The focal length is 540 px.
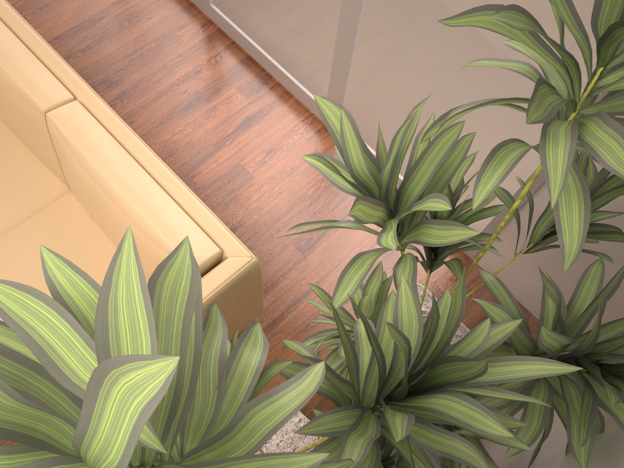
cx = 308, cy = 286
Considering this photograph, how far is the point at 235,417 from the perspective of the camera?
0.81 meters

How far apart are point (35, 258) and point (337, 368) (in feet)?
4.14

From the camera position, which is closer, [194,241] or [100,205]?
[194,241]

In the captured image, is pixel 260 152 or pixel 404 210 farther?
pixel 260 152

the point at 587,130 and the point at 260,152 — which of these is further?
the point at 260,152

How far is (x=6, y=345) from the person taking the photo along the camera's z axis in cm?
69

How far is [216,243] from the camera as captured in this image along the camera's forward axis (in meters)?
1.79

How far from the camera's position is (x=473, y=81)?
1.93 metres

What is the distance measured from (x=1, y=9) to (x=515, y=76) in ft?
6.24

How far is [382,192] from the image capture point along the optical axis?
4.29ft

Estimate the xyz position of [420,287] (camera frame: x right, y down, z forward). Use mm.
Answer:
(489, 7, 2332)

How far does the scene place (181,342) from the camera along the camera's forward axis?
0.67 metres

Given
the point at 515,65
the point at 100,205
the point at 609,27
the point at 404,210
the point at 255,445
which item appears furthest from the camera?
the point at 100,205

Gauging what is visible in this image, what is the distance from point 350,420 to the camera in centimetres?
125

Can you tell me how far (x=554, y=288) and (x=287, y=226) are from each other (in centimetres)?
164

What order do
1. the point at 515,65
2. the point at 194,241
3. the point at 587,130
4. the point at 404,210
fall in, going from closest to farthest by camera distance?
1. the point at 587,130
2. the point at 515,65
3. the point at 404,210
4. the point at 194,241

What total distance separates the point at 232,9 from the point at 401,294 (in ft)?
7.59

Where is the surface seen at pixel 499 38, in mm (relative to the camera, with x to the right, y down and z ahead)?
(618, -799, 1731)

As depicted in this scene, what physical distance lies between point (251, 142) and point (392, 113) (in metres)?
0.81

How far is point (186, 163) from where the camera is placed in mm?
2785

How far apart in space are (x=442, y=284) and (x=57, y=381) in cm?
221

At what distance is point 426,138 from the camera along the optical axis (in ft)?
4.30

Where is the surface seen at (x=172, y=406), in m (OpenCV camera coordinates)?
(-0.18, 0.16, 0.70)
